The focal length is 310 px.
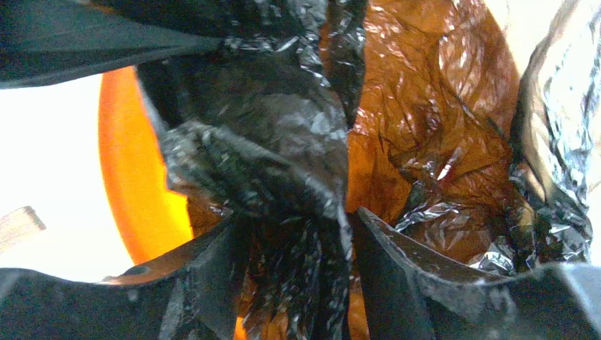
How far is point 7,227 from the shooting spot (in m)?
0.30

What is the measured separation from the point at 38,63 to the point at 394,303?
0.373 feet

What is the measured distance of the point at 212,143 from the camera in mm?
107

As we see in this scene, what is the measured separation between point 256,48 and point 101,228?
29.6 cm

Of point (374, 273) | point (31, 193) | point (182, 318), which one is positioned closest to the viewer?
point (182, 318)

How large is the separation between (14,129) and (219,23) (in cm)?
31.5

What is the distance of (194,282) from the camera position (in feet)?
0.25

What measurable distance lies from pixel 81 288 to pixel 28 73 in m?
0.07

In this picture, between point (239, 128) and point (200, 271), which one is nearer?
point (200, 271)

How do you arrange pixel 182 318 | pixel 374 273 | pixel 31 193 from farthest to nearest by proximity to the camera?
pixel 31 193, pixel 374 273, pixel 182 318

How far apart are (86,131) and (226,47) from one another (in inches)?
11.06

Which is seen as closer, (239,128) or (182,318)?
(182,318)

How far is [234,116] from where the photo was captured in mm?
110

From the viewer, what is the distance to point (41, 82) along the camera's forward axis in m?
0.08

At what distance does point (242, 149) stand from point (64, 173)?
0.31m

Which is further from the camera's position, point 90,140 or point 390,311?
point 90,140

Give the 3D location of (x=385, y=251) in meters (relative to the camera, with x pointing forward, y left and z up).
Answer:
(0.091, -0.025, -0.024)

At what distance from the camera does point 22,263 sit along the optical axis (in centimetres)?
30.0

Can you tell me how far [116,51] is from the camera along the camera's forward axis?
0.10 metres

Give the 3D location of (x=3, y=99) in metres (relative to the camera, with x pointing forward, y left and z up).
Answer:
(0.302, 0.290, 0.069)

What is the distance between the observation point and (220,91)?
11.5 cm

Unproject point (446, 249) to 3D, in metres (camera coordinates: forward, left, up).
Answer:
(0.161, -0.077, -0.042)

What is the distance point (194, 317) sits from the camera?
0.246 ft
